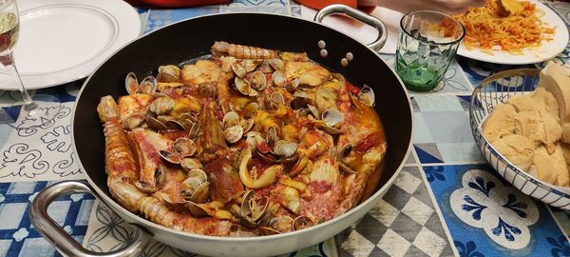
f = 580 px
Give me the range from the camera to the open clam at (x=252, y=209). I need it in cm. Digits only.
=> 50.0
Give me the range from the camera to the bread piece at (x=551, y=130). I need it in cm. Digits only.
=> 53.2
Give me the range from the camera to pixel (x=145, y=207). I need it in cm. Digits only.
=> 49.0
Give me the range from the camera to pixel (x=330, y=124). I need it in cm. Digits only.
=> 59.5
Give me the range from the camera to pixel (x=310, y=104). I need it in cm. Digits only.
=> 61.6
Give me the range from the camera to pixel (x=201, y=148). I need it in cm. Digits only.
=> 55.6
